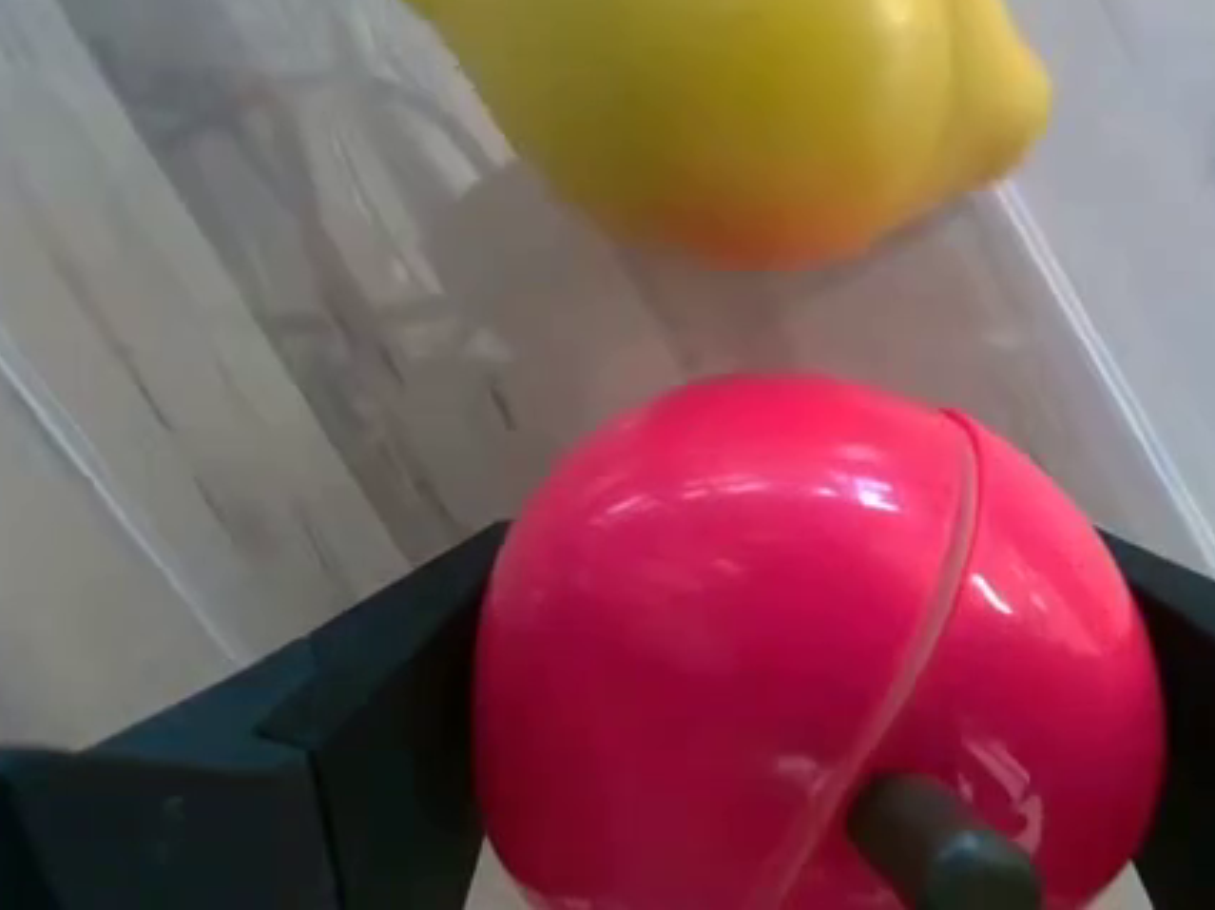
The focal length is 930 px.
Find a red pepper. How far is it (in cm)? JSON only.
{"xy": [817, 640], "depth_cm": 6.4}
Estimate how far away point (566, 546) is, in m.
0.07
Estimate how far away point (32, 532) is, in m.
0.12
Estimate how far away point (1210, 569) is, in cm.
13.0
